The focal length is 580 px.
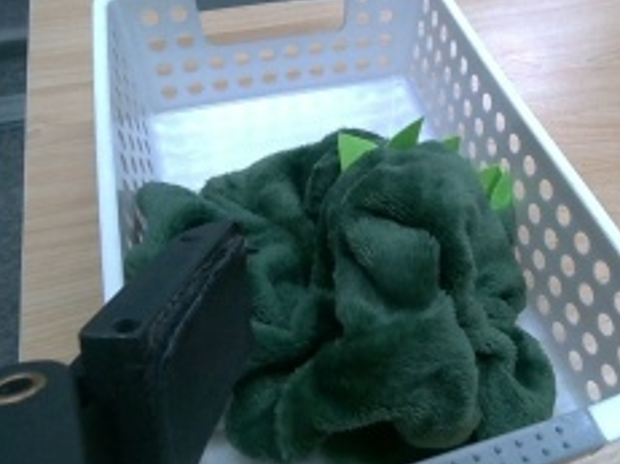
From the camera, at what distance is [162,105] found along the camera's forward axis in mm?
339

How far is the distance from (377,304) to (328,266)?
5.6 centimetres

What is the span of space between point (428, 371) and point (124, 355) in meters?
0.11

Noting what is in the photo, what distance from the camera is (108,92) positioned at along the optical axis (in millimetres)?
246

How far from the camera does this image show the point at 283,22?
407 millimetres

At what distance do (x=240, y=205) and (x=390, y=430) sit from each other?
11.7 centimetres

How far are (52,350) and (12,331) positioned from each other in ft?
2.52

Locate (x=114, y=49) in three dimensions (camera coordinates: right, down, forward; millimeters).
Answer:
(-89, -84, 279)

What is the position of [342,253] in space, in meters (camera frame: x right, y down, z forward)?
(0.011, 0.007, 0.188)

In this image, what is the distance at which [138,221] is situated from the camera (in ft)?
0.79

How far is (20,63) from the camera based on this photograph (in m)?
1.31

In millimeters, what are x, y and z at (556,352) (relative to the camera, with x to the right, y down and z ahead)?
(107, 53, 243)

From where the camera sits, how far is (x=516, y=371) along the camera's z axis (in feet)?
0.69

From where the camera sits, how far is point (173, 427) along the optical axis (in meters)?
0.07

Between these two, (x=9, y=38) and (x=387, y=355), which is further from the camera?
(x=9, y=38)

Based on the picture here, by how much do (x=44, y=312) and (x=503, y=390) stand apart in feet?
0.65

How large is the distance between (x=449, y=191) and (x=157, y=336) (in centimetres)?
12.3

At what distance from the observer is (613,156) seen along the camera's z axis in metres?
0.32

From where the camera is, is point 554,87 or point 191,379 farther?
point 554,87

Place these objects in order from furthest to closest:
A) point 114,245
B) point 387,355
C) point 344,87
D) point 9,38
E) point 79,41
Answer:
1. point 9,38
2. point 79,41
3. point 344,87
4. point 114,245
5. point 387,355

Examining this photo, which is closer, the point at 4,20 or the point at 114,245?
the point at 114,245

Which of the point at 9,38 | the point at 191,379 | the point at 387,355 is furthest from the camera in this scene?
the point at 9,38

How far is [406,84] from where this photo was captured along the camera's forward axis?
352 mm
